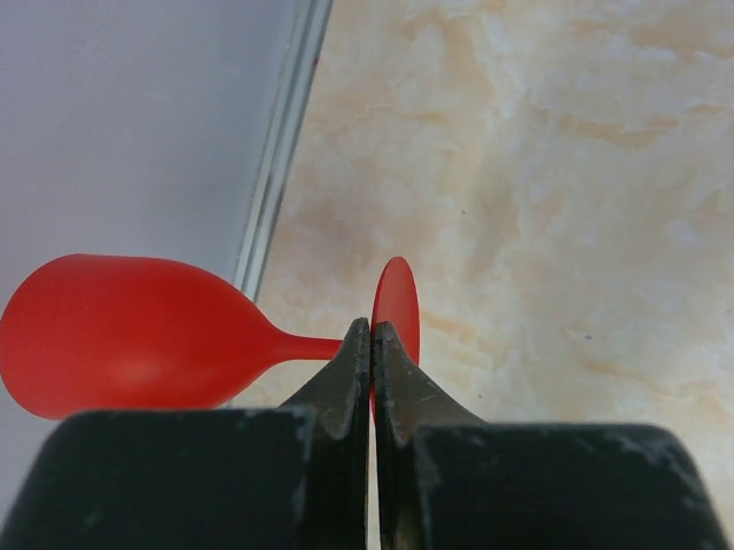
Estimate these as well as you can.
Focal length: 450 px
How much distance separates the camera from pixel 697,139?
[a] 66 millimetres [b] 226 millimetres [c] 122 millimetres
b
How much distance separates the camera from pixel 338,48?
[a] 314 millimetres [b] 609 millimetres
a
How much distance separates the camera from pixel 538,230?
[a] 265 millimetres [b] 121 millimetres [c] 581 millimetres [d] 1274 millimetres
a
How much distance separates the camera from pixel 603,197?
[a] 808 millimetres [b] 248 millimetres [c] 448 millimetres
b
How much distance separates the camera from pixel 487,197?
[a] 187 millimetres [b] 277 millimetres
b
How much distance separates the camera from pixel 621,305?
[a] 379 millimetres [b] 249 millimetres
b
